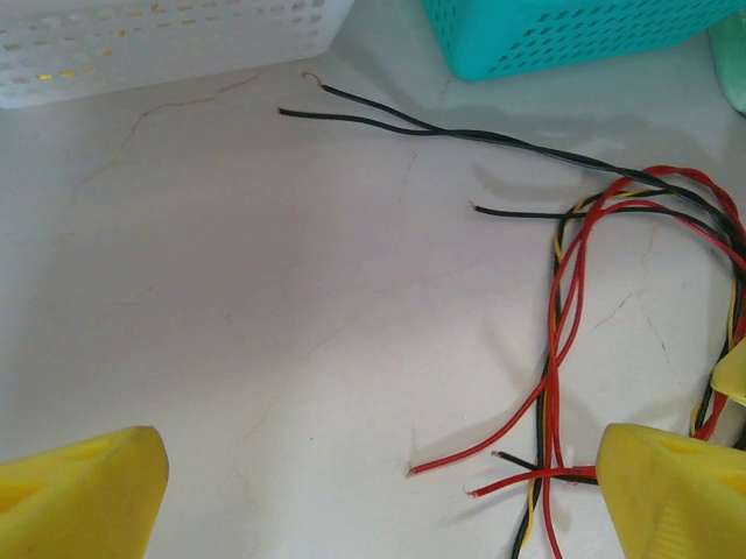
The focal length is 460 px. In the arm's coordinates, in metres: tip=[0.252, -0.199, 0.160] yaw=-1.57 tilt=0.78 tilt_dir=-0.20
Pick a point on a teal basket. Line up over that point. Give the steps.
Teal basket: pixel (487, 37)
Going straight down, the gripper lands at: (327, 437)
Offset right in the image ≈ 0.079 m
Offset up in the image ≈ 0.205 m
Image right, in the arm's axes = (cos(yaw), sin(yaw)) = (cos(-1.57), sin(-1.57)) = (0.001, -1.000)
Image up, in the arm's axes = (-sin(yaw), cos(yaw)) = (1.000, 0.001)
Move = offset right × image right + offset up × image up = 0.079 × (0.001, -1.000) + 0.205 × (1.000, 0.001) = (0.205, -0.079) m
Goal = tip + move = (0.252, -0.199) + (0.205, -0.079) = (0.457, -0.278) m
Length of the move = √(0.205² + (-0.079)²) = 0.220 m
Lined up already (within 0.02 m)? 0.220 ≥ 0.02, so no
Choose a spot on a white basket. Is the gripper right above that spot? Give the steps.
White basket: pixel (65, 49)
Going straight down, the gripper lands at: (327, 437)
Offset right in the image ≈ -0.120 m
Offset up in the image ≈ 0.159 m
Image right, in the arm's axes = (cos(yaw), sin(yaw)) = (cos(-1.57), sin(-1.57)) = (0.001, -1.000)
Image up, in the arm's axes = (-sin(yaw), cos(yaw)) = (1.000, 0.001)
Move = offset right × image right + offset up × image up = -0.120 × (0.001, -1.000) + 0.159 × (1.000, 0.001) = (0.159, 0.120) m
Goal = tip + move = (0.252, -0.199) + (0.159, 0.120) = (0.411, -0.079) m
Length of the move = √(0.159² + 0.120²) = 0.199 m
Lined up (within 0.02 m)? 0.199 ≥ 0.02, so no
